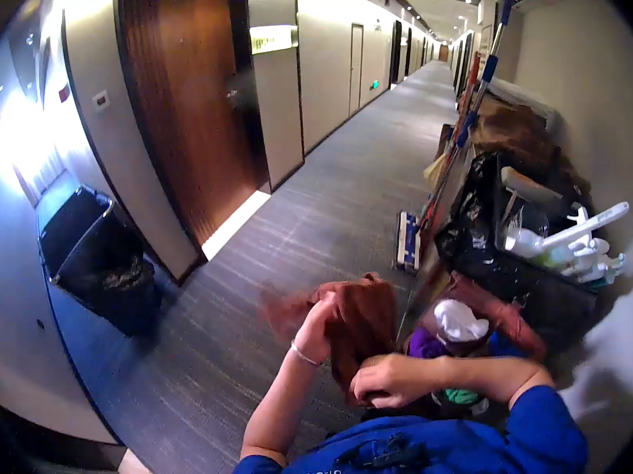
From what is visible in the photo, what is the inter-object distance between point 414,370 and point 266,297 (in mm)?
1282

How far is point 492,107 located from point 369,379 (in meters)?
0.870

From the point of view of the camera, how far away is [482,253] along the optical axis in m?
0.407

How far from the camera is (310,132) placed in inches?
93.07

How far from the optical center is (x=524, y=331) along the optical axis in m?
0.402

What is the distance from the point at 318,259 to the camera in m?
1.662

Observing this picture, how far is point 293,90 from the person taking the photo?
185.0 centimetres

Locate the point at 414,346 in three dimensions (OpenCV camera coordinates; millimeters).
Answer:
(295, 333, 641)

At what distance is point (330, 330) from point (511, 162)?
21.66 inches

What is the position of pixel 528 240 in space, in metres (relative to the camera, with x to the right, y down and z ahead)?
(0.407, 0.009, 0.335)

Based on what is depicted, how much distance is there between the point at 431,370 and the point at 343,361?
0.443 feet

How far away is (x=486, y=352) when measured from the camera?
17.49 inches

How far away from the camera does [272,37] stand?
135.5 centimetres

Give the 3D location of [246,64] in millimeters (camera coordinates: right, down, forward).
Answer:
(-515, -1244, 1373)

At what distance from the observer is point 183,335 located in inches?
50.64

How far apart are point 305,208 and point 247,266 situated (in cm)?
68.4

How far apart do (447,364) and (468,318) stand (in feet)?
0.898

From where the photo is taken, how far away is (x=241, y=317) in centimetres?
138.2
